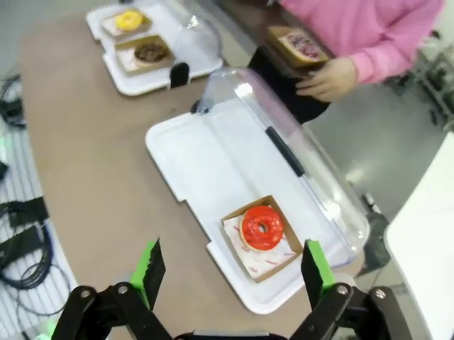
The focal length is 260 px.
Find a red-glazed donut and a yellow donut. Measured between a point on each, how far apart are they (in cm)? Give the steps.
Red-glazed donut: at (262, 226), depth ≈ 52.2 cm
Yellow donut: at (128, 20), depth ≈ 66.3 cm
Offset in the image plane ≈ 70.5 cm
Depth offset = 66.3 − 52.2 = 14.1 cm
Straight-line distance = √(offset in the image plane² + depth offset²) = √(70.5² + 14.1²) = 71.9 cm
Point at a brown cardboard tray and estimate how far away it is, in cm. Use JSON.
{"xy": [123, 49], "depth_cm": 63.7}
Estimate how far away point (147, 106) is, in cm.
59.3
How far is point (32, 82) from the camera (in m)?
0.531
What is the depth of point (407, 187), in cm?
217.8
